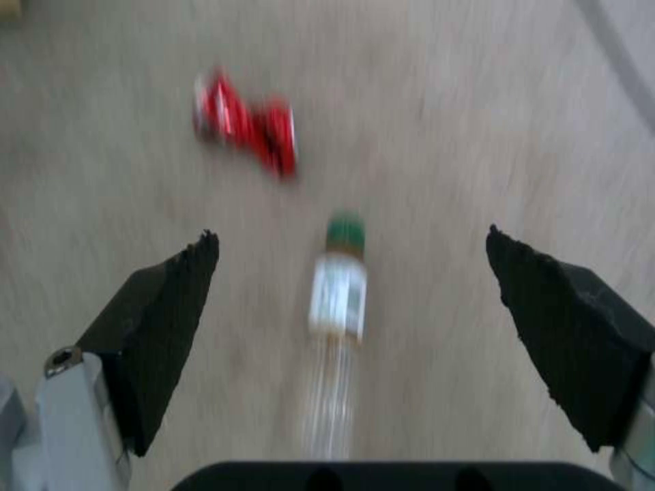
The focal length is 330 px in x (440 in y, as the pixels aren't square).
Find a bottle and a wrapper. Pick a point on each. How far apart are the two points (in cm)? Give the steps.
Bottle: pixel (337, 300), depth ≈ 28.4 cm
Wrapper: pixel (248, 124), depth ≈ 34.3 cm
Gap across the image ≈ 15.8 cm
Depth gap = 34.3 - 28.4 = 5.9 cm
Distance = √(gap across the image² + depth gap²) = √(15.8² + 5.9²) = 16.9 cm
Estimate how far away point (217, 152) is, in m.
0.360
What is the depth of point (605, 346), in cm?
7.7
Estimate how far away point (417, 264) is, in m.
0.355
